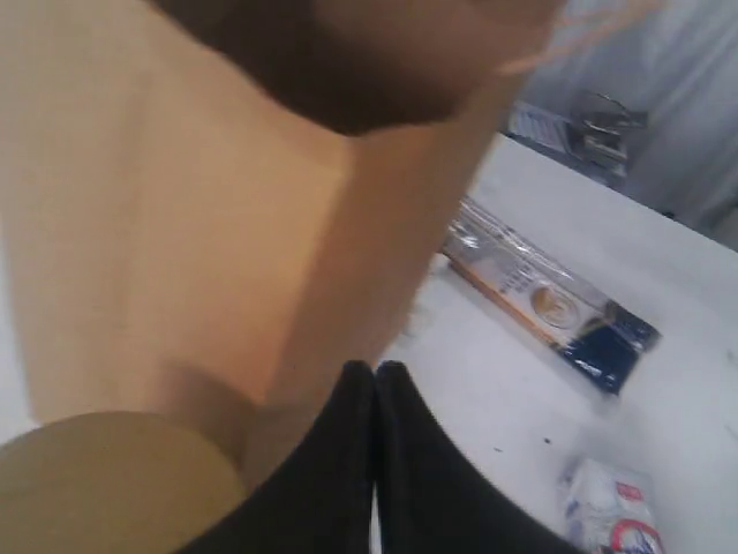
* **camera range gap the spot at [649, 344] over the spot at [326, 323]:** 268 millimeters
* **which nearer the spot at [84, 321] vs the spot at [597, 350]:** the spot at [84, 321]
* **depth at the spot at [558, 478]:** 401 millimeters
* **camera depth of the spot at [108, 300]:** 237 millimeters
